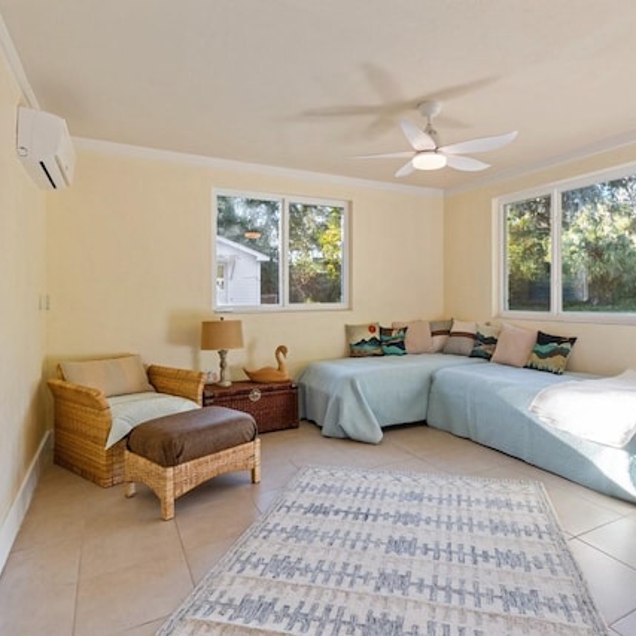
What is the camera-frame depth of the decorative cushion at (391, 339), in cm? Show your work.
Edge pixels: (393, 326), (393, 355)
Real size across the line of sight ≈ 30.7 cm
Apparent size = 355 - 326 = 29 px
Focal length ≈ 450 px
Depth = focal length × real size / apparent size = 450 × 30.7 / 29 = 476.4 cm
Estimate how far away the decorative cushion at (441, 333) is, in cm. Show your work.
Edge pixels: (440, 319), (440, 352)
Real size across the line of sight ≈ 36.2 cm
Apparent size = 352 - 319 = 33 px
Depth = focal length × real size / apparent size = 450 × 36.2 / 33 = 493.6 cm
